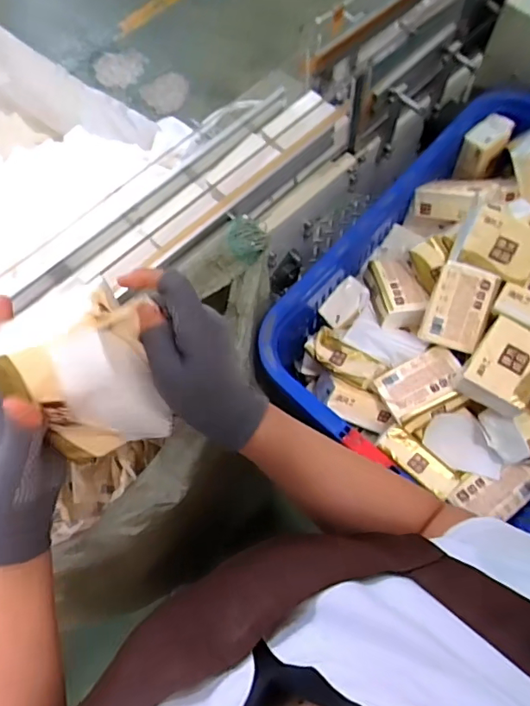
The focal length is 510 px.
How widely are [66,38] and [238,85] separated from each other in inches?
34.74

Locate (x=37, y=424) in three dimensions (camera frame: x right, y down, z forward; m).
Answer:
(-0.148, 0.046, 0.329)

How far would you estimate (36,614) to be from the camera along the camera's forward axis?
1.248ft

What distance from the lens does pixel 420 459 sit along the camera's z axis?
72.5 centimetres

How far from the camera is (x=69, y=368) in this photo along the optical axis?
340 mm

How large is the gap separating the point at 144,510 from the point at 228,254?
0.40 metres

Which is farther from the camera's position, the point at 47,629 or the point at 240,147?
the point at 240,147

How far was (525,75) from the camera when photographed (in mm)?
950

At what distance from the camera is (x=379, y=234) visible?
90.0 cm

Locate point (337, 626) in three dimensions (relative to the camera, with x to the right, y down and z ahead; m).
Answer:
(0.040, 0.151, 0.279)

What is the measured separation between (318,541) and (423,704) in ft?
0.50

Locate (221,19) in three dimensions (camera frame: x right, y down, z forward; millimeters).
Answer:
(-181, -1388, 2103)

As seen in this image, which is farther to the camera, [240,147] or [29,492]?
[240,147]

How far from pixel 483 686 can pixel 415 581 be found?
0.252ft

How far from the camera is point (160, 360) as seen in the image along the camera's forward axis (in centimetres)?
36.9

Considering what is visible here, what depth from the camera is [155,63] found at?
2114 millimetres

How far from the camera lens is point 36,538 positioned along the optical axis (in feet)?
1.25

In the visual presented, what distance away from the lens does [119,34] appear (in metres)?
2.23

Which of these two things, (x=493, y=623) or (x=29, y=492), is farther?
(x=29, y=492)

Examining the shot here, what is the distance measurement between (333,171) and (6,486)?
29.65 inches

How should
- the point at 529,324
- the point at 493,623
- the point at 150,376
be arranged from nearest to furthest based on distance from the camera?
the point at 493,623
the point at 150,376
the point at 529,324

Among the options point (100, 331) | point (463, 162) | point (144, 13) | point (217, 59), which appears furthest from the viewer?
point (144, 13)

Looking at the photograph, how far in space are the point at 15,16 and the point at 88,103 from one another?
1383 millimetres
